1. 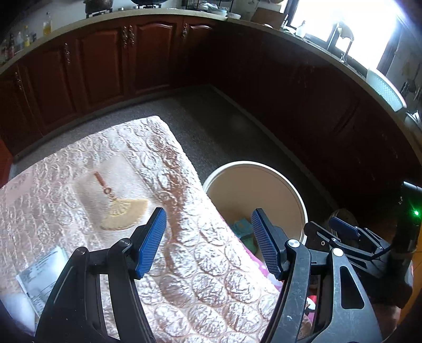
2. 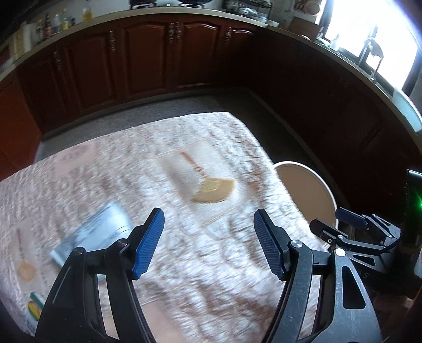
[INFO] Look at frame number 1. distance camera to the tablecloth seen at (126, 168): 0.212 meters
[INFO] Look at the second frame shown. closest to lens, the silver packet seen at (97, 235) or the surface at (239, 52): the silver packet seen at (97, 235)
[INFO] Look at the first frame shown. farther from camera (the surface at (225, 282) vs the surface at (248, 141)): the surface at (248, 141)
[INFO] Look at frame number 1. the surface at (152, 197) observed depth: 0.196 meters
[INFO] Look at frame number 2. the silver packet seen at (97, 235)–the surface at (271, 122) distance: 1.359 meters
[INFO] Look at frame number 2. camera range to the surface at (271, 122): 1.238 meters
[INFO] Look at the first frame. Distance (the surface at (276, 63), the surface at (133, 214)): 1.075 meters
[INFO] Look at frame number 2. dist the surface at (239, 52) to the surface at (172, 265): 1.441 meters
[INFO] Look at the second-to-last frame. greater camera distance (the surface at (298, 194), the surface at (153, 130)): the surface at (298, 194)
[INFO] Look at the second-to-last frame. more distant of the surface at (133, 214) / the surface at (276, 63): the surface at (276, 63)
